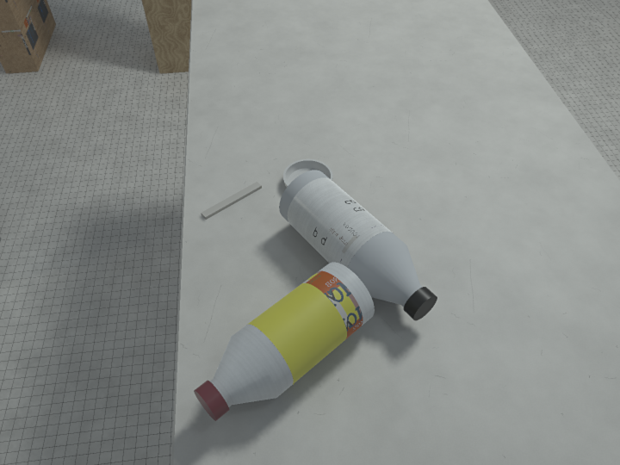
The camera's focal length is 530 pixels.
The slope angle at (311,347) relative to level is 57°.
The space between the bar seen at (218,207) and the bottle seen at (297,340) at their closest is 16 cm.
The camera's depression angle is 49°.
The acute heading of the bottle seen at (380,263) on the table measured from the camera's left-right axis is 52°.
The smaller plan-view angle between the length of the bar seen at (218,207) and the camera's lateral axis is 40°.
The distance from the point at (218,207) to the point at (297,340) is 23 cm.
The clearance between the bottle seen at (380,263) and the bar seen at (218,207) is 7 cm.
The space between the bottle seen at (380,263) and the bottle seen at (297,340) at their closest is 1 cm.
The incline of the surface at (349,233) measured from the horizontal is 26°.
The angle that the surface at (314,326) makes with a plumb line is 56°.
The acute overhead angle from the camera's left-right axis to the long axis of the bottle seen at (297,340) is 42°.
